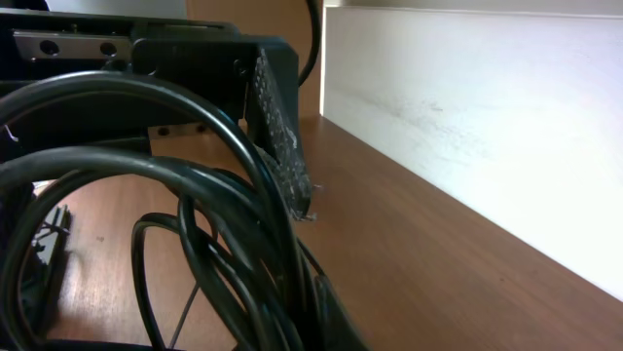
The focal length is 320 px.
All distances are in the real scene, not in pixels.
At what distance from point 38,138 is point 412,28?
2.443 ft

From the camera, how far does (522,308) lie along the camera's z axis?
1.442 ft

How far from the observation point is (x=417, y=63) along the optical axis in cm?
72.0

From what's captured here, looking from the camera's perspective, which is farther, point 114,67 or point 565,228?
point 565,228

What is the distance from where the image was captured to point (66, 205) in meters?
0.602

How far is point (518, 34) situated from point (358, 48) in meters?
0.453

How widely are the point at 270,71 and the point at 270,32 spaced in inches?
35.82

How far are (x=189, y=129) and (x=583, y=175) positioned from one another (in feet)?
1.852

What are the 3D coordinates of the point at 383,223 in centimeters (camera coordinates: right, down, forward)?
(14.3, 9.3, 60.7)

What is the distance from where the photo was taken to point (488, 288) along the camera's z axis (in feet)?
1.548

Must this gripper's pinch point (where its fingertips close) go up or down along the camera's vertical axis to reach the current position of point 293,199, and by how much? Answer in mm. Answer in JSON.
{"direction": "up", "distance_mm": 25}

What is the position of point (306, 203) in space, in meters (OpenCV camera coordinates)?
(-0.001, 0.011, 0.125)

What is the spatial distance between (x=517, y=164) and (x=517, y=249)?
149mm

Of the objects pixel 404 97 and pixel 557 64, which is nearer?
pixel 557 64

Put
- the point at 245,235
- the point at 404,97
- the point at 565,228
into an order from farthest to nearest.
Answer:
1. the point at 404,97
2. the point at 565,228
3. the point at 245,235

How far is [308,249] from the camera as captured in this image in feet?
1.755

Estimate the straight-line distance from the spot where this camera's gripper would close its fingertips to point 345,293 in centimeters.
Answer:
38.9

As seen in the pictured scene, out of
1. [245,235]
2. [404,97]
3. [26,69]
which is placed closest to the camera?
[245,235]

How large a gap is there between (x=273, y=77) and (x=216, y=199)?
0.256ft

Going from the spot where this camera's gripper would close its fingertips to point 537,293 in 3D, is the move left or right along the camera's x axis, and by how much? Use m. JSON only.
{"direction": "right", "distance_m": 0.340}

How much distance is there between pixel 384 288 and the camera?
468mm

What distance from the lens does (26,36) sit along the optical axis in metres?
0.123

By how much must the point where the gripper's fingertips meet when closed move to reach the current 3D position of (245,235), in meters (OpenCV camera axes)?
(-0.017, -0.019, -0.010)

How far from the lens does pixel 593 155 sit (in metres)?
0.456

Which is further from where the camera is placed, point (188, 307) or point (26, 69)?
point (188, 307)

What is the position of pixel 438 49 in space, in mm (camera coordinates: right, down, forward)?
(273, -264, 662)

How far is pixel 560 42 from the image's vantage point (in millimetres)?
468
